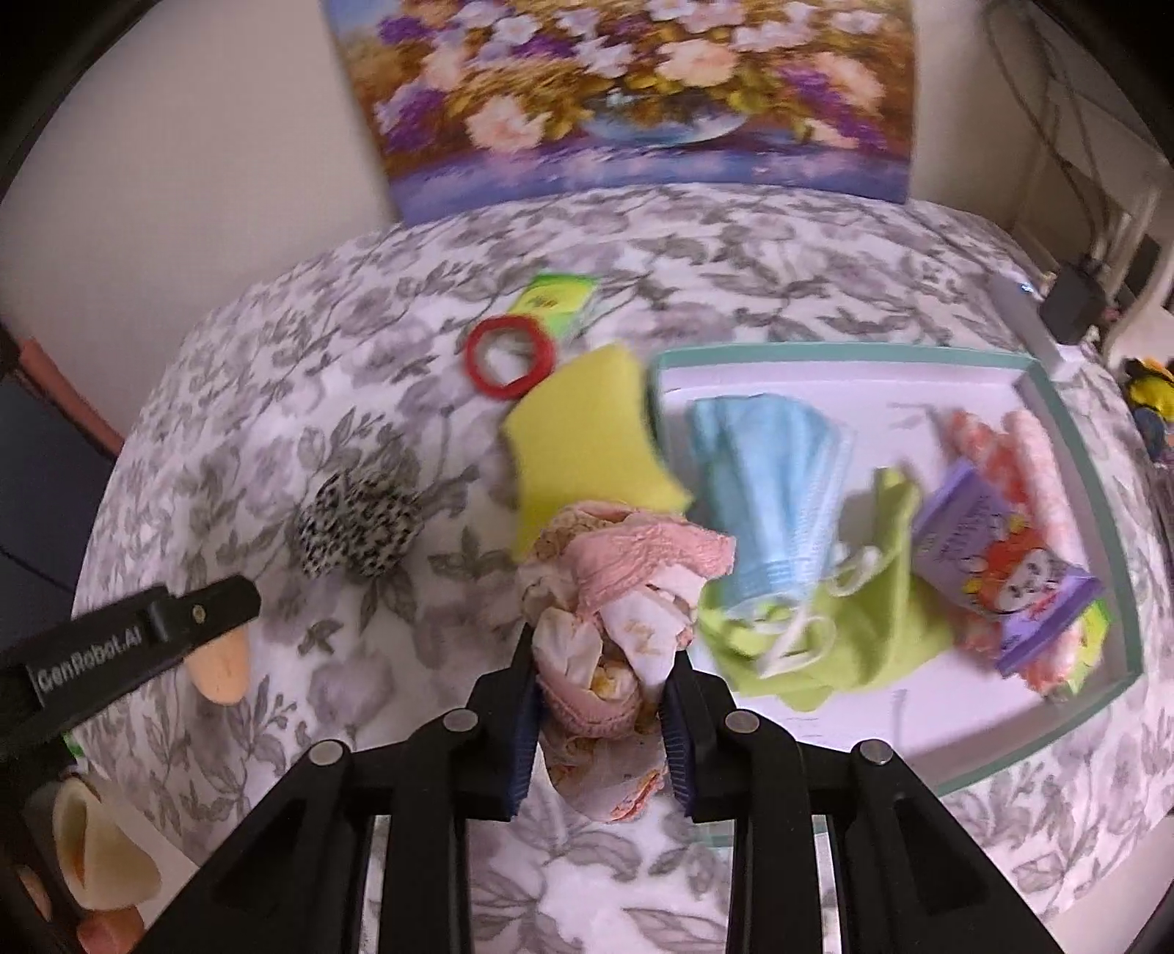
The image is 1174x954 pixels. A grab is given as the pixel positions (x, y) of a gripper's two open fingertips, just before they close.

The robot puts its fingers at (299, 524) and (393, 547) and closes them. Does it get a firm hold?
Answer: No

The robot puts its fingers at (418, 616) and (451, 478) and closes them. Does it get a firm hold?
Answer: No

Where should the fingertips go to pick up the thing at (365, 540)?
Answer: [[324, 607], [365, 469]]

